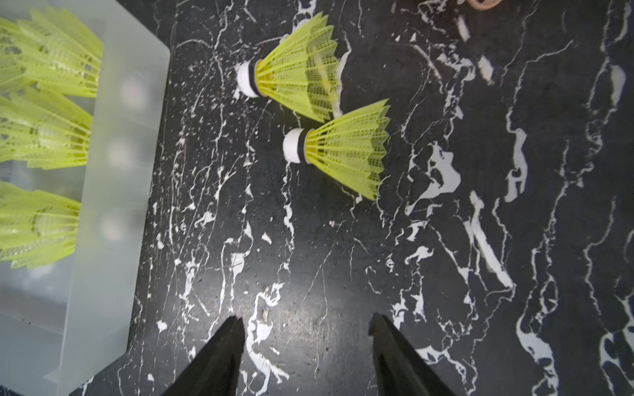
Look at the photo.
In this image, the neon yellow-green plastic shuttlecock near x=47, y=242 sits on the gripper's left.
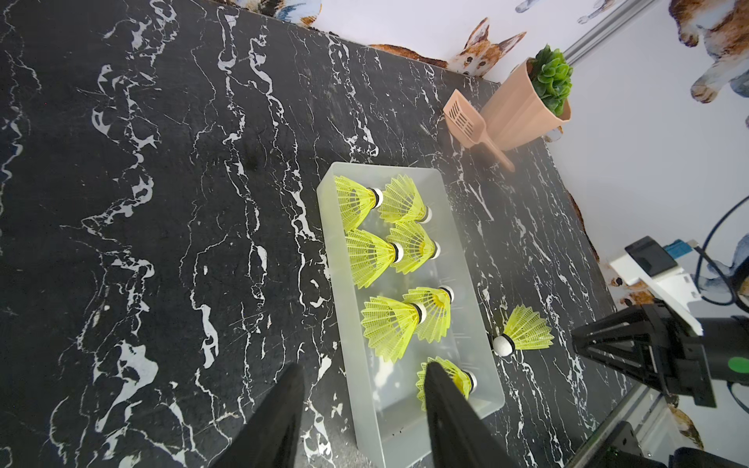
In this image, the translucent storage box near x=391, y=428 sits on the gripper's right.
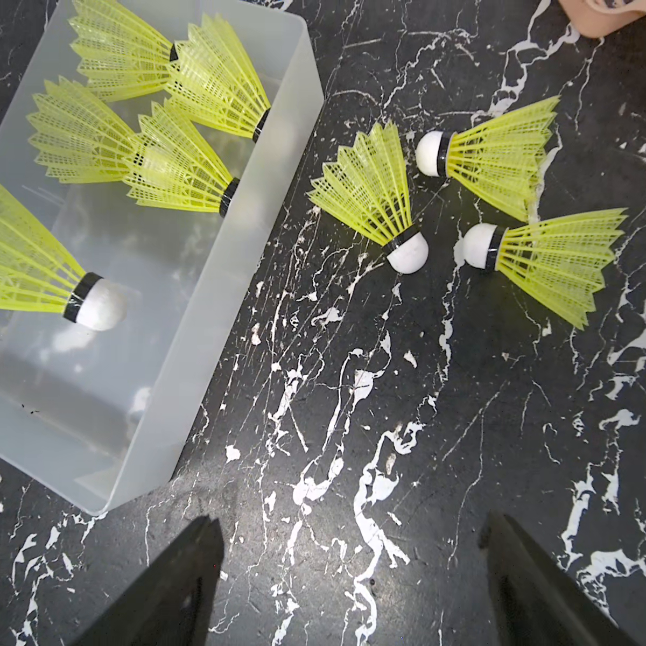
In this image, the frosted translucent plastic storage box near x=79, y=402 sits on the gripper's left.
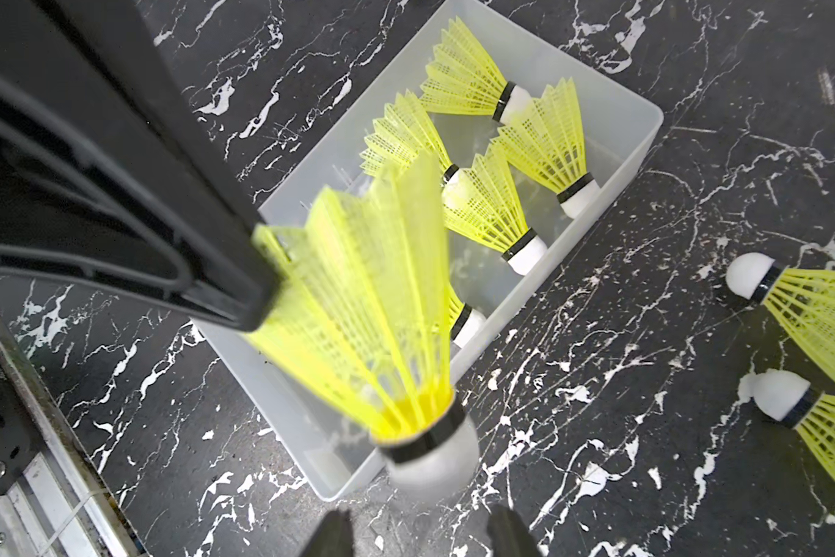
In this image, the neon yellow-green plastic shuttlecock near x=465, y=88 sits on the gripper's right.
